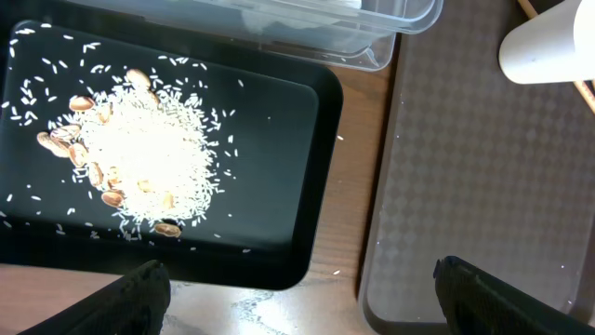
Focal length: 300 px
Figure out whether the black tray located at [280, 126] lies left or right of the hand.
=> left
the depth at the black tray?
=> Approximately 10.8 in.
